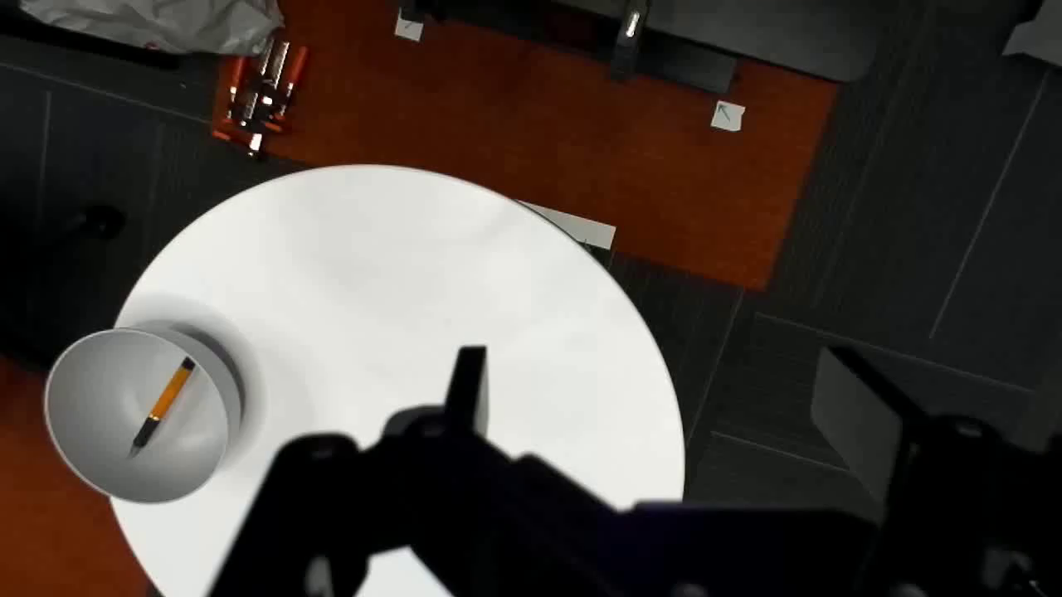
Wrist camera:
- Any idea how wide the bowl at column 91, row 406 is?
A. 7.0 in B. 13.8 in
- A
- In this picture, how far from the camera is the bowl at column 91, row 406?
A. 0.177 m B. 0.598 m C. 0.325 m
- B
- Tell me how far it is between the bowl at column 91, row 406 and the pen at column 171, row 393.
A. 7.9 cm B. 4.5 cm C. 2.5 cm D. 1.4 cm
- A
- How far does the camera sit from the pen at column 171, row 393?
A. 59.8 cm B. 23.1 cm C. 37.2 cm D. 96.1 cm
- A
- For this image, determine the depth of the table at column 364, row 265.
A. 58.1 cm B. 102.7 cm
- A
